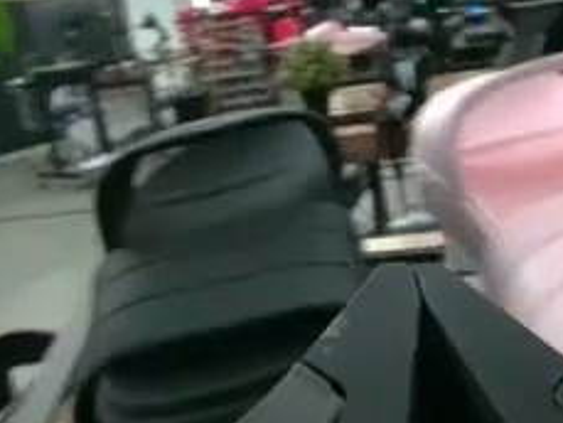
Between the spot at 325,50 and the spot at 173,168, which is at greater depth? Reply in plain English.
=> The spot at 325,50 is more distant.
which one is more distant the spot at 244,335 or the spot at 374,92
Reply in plain English.
=> That's the spot at 374,92.
How much distance separates the camera from the spot at 453,141? Reply in plain English.
=> 27.5 cm.
In this picture, how far from the camera is the spot at 180,399? Reply in plain English.
=> It's about 19.4 cm away.
Roughly how far is the spot at 173,168 from the spot at 180,399 in the actual scene? Reply in plain English.
=> Roughly 12.3 cm.
Quick one: depth of the spot at 220,25? Reply in plain English.
=> Estimated at 572.0 cm.
